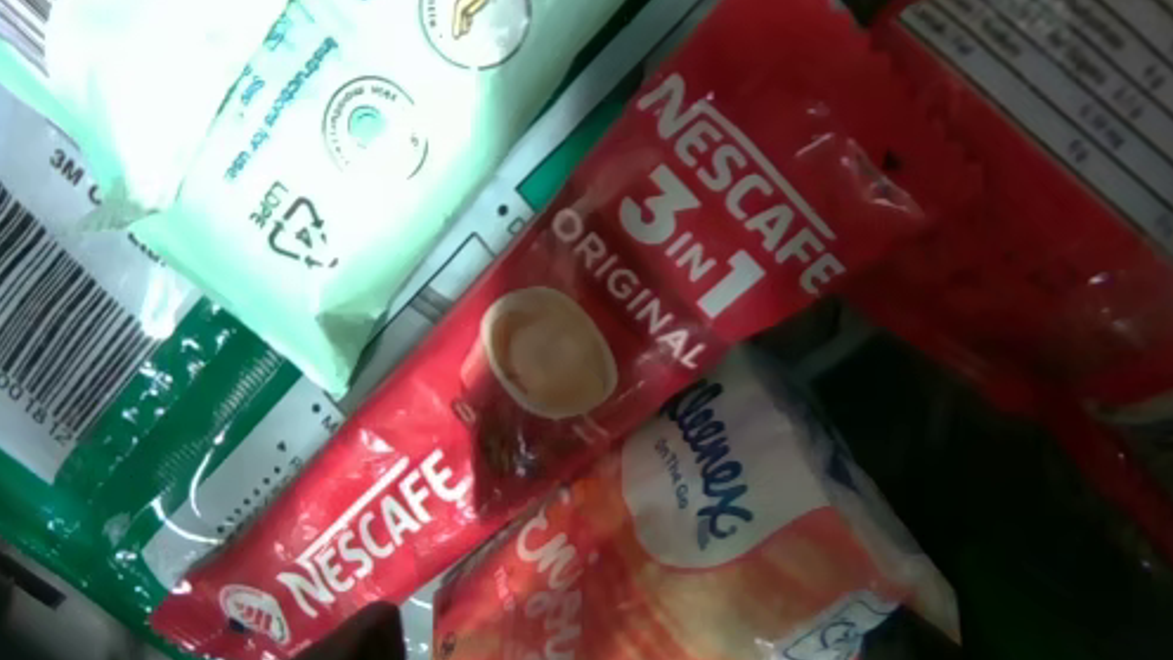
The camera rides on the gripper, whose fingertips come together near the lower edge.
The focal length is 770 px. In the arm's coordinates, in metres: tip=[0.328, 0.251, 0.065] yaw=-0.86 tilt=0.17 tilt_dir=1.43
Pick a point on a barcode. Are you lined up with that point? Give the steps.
Barcode: pixel (50, 330)
Going straight down, the gripper lands at: (619, 646)
Gap right in the picture ≈ -0.101 m
Gap up in the picture ≈ 0.028 m
Picture right, in the arm's axes = (cos(yaw), sin(yaw)) = (cos(-0.86), sin(-0.86)) = (0.652, -0.758)
Picture up, in the arm's axes = (-sin(yaw), cos(yaw)) = (0.758, 0.652)
Move = gap right × picture right + gap up × picture up = -0.101 × (0.652, -0.758) + 0.028 × (0.758, 0.652) = (-0.045, 0.095) m
Target = tip + move = (0.328, 0.251) + (-0.045, 0.095) = (0.283, 0.346) m
Distance to move = √((-0.045)² + 0.095²) = 0.105 m
Lined up (within 0.02 m)? 0.105 ≥ 0.02, so no
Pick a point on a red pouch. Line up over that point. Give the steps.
Red pouch: pixel (767, 171)
Going straight down, the gripper lands at: (619, 646)
Gap right in the picture ≈ 0.015 m
Gap up in the picture ≈ 0.057 m
Picture right, in the arm's axes = (cos(yaw), sin(yaw)) = (cos(-0.86), sin(-0.86)) = (0.652, -0.758)
Picture up, in the arm's axes = (-sin(yaw), cos(yaw)) = (0.758, 0.652)
Move = gap right × picture right + gap up × picture up = 0.015 × (0.652, -0.758) + 0.057 × (0.758, 0.652) = (0.053, 0.026) m
Target = tip + move = (0.328, 0.251) + (0.053, 0.026) = (0.381, 0.277) m
Distance to move = √(0.053² + 0.026²) = 0.059 m
Already lined up (within 0.02 m)? 0.059 ≥ 0.02, so no
